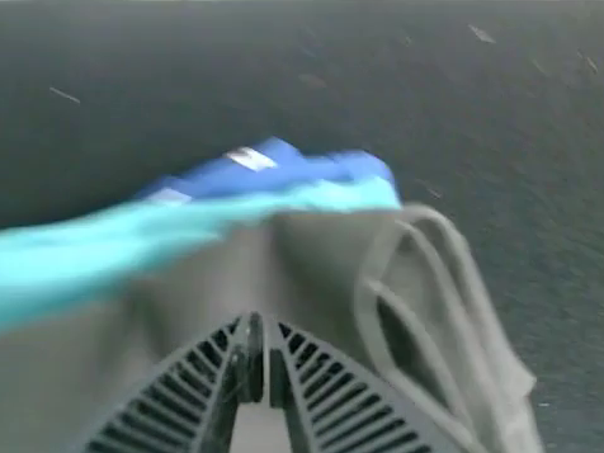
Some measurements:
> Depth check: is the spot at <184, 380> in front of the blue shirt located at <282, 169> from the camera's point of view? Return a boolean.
true
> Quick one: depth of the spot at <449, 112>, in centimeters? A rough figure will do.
28 cm from the camera.
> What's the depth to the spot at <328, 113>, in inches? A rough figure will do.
It's about 11 in away.
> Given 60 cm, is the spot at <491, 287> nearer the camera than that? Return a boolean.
true
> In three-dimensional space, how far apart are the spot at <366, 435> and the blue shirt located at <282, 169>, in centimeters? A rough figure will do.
Straight line: 15 cm.
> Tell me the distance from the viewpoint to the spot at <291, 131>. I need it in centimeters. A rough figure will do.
I'd say 26 cm.
